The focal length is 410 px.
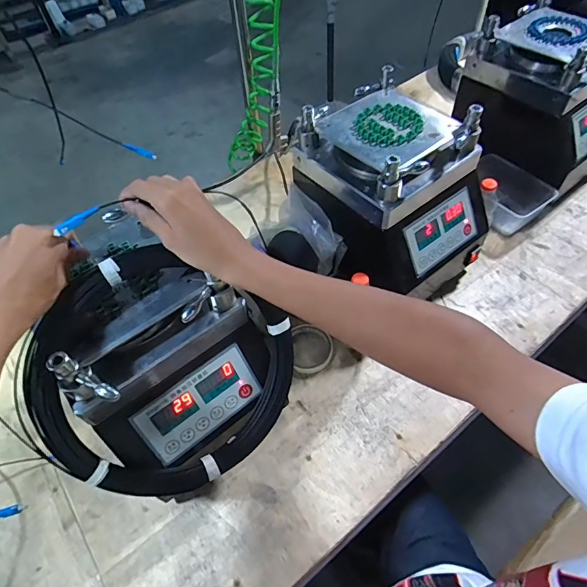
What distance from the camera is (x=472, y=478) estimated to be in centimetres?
111.9

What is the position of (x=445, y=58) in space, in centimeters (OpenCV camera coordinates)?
(43.4, -66.9, 116.7)

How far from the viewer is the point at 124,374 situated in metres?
0.458

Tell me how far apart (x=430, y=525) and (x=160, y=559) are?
393 millimetres

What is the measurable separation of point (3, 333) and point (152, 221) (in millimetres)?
168

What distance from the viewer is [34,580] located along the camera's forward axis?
0.534 m

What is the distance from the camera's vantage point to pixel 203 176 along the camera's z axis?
2465 mm

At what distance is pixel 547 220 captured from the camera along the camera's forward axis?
85.9 centimetres

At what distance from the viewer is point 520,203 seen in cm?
86.7

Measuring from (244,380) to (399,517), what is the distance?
34.9 centimetres

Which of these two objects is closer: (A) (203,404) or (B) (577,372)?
(A) (203,404)

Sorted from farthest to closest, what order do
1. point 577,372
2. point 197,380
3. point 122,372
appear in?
1. point 577,372
2. point 197,380
3. point 122,372

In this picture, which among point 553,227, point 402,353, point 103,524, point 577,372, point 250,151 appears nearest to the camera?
point 402,353

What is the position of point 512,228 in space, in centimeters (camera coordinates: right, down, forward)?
(43.8, -13.0, 81.9)

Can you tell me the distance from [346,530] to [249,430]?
0.193m

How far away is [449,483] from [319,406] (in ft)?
2.353

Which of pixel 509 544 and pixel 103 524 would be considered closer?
pixel 103 524

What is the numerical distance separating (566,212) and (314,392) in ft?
2.175

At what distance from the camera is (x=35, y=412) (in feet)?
1.343

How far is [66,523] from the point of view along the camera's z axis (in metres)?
0.573

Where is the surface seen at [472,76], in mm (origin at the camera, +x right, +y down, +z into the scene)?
(365, -441, 833)

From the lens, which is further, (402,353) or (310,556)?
(310,556)

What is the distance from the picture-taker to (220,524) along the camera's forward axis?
22.17 inches
